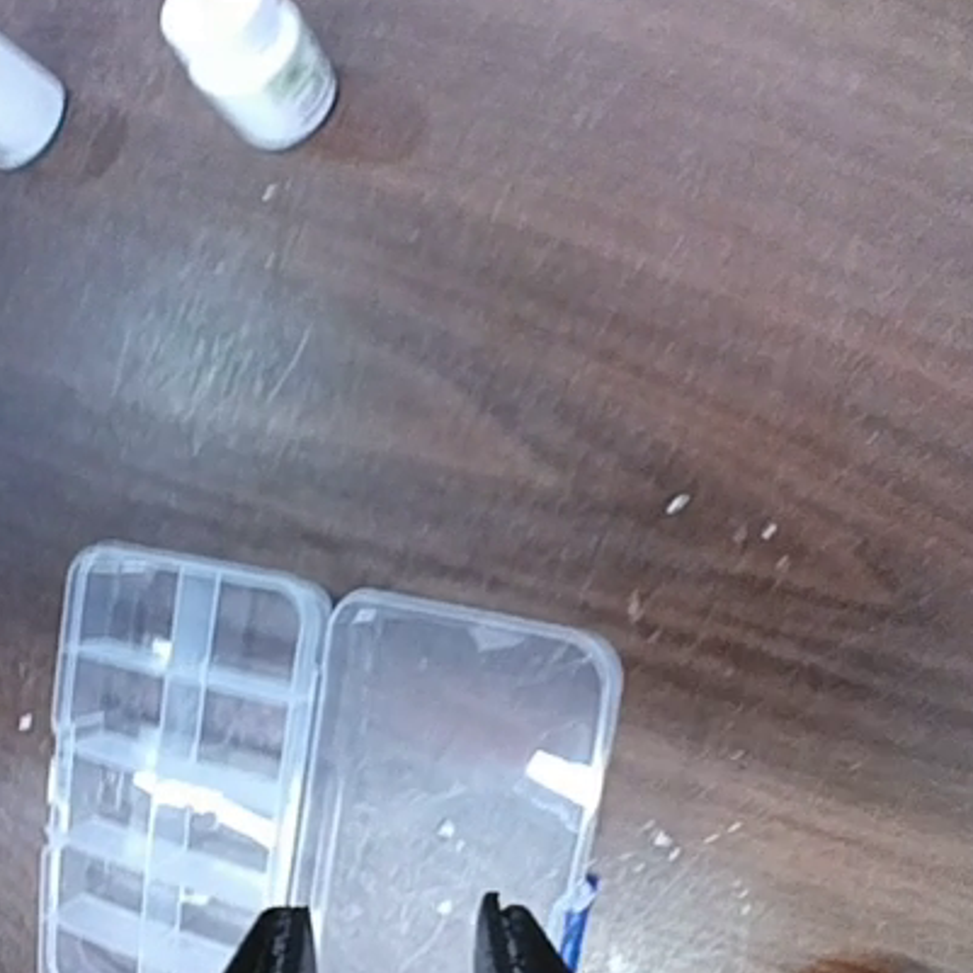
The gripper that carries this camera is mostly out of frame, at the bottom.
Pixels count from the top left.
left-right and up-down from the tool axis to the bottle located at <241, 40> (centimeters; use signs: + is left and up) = 3, 12
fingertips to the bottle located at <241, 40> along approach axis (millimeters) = 130
